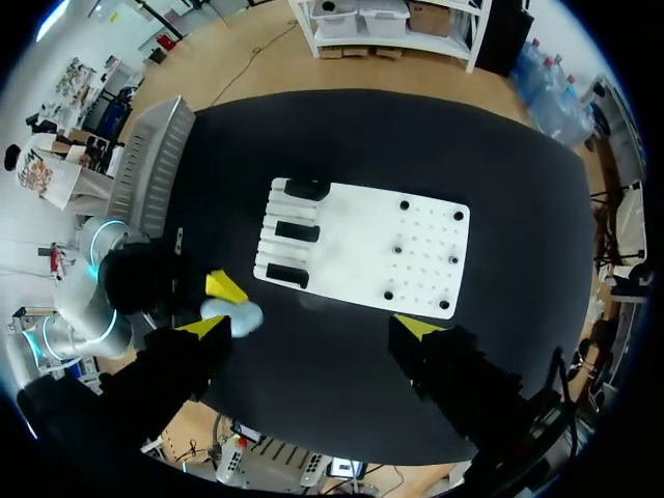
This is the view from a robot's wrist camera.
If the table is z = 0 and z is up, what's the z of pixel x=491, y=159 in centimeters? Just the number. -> 0.0
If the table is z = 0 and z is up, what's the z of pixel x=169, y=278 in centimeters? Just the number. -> 14.4
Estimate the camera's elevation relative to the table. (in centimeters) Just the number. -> 29.7
